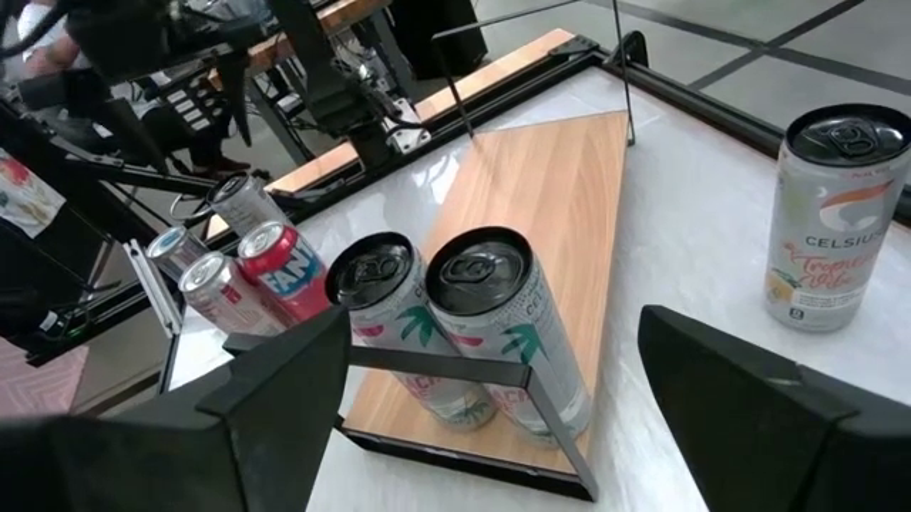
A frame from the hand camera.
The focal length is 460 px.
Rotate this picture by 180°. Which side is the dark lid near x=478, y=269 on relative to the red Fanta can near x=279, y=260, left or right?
left

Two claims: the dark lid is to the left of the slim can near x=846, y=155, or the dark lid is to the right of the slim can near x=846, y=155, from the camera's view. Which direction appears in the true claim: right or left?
left

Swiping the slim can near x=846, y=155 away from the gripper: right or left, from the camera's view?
right

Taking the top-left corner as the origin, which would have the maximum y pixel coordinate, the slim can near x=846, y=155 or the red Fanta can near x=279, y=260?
the red Fanta can

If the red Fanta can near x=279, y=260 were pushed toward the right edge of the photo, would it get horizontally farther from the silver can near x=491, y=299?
no

